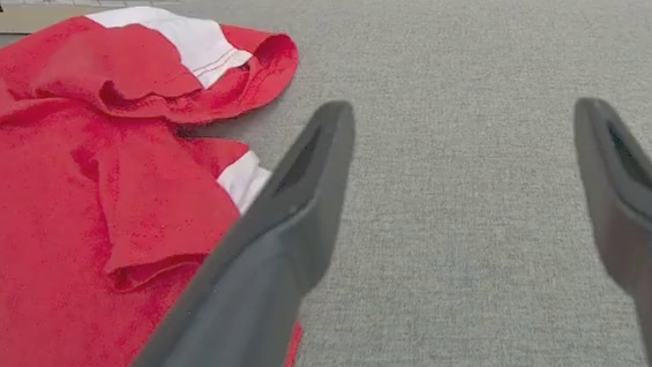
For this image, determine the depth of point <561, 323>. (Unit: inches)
Maybe 8.6 inches.
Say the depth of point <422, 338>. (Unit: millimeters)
228 millimeters from the camera.
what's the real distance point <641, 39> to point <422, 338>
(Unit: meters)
It's about 0.257 meters.
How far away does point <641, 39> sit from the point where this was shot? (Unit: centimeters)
Around 34.0 centimeters.
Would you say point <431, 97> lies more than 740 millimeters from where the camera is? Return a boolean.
false
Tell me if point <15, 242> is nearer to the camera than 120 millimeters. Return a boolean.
false
